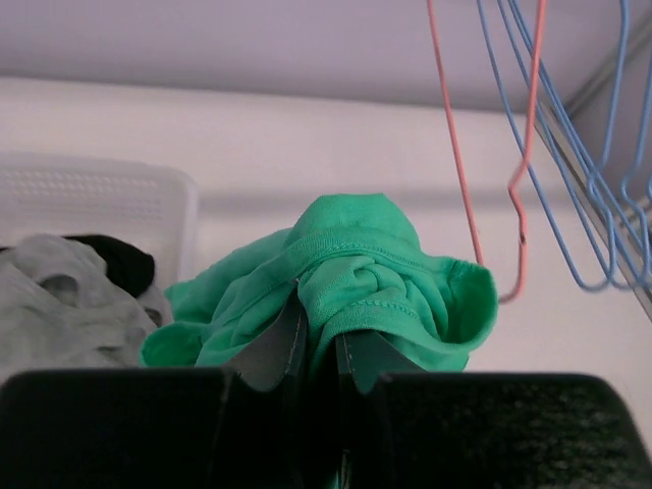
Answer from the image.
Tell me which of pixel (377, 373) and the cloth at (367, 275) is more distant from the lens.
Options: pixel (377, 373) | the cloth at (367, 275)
the cloth at (367, 275)
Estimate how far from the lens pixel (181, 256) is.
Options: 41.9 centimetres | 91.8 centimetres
41.9 centimetres
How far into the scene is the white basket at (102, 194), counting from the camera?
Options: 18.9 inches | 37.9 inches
18.9 inches
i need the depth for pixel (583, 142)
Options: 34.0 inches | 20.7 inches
34.0 inches
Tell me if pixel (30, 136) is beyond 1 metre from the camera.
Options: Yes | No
No
